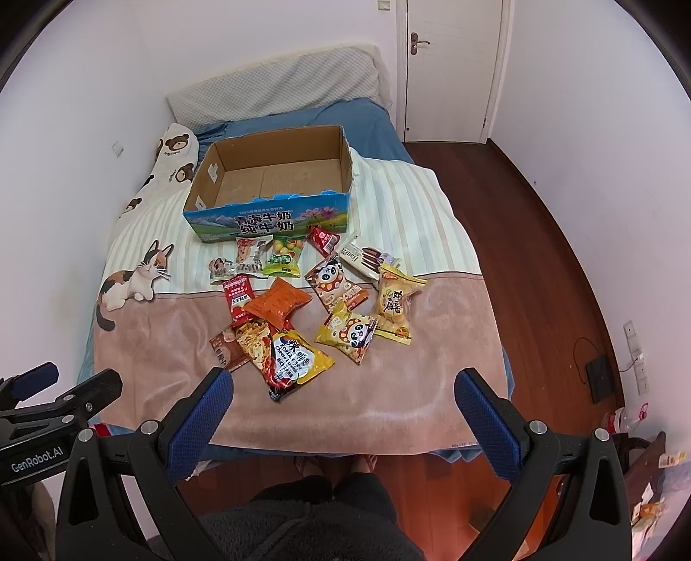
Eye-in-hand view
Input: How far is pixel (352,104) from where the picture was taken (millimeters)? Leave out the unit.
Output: 1402
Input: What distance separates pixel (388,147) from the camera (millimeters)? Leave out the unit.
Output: 1126
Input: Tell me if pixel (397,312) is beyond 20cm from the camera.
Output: yes
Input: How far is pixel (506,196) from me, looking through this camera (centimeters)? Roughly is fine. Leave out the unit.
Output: 155
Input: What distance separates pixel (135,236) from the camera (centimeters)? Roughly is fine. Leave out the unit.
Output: 53
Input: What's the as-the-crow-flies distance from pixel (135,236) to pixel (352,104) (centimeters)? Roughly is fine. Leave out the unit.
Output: 148
